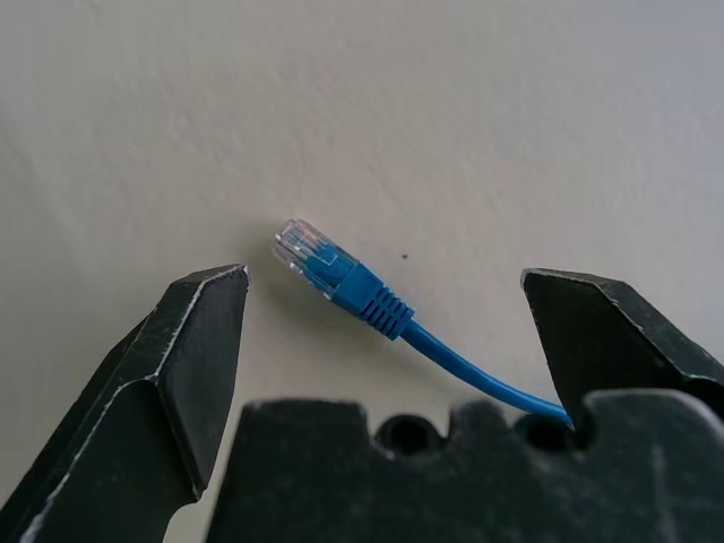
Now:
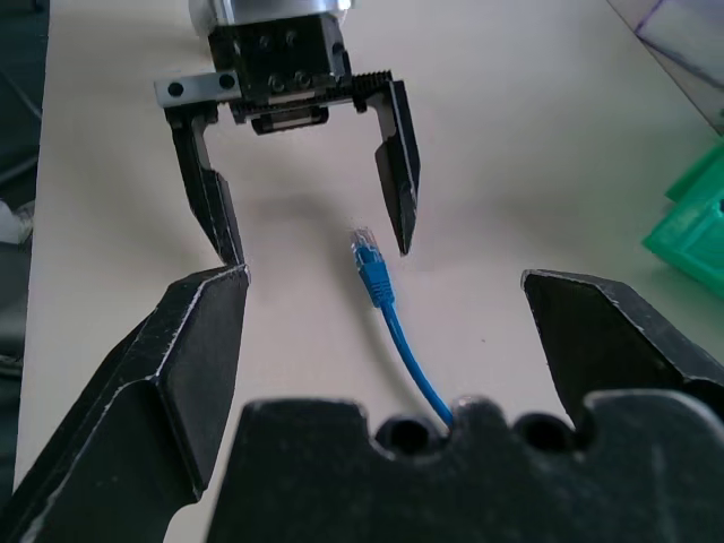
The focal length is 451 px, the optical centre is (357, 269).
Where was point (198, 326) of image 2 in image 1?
on the gripper
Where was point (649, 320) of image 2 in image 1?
on the gripper
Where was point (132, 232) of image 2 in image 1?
out of view
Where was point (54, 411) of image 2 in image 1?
out of view
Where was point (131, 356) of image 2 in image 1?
on the gripper
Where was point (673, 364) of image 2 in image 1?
on the gripper
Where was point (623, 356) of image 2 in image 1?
on the gripper
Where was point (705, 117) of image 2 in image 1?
out of view
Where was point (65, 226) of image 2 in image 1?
out of view
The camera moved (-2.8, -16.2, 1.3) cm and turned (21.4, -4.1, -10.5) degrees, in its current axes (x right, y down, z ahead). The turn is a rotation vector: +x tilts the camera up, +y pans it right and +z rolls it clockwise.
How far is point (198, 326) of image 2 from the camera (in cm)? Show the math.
Match in image 1: it moves with the camera, so can't triangulate
Depth by eye: about 7.2 cm
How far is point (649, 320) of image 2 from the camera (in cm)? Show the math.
Match in image 1: it moves with the camera, so can't triangulate
Depth by eye: about 6.8 cm
